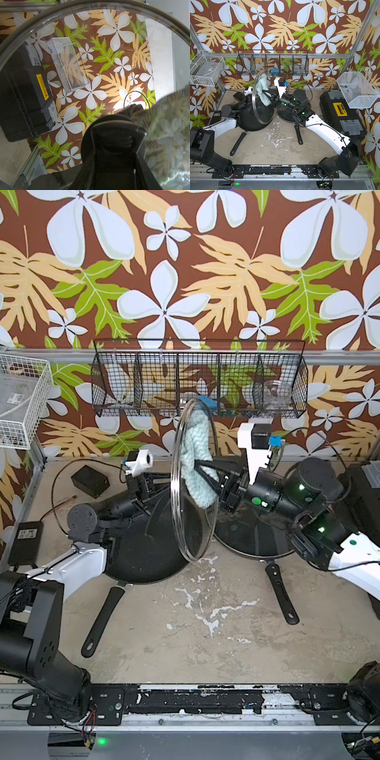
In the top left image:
More than 100 centimeters between the camera and pixel (x=31, y=118)?
Answer:
No.
I'd like the distance from the camera to pixel (x=27, y=165).
Answer:
63.9 centimeters.
What is the depth value of pixel (x=46, y=168)?
Answer:
79.8 centimeters.
What's the z-distance of pixel (x=146, y=57) from the camera?
Answer:
77.6 centimeters.
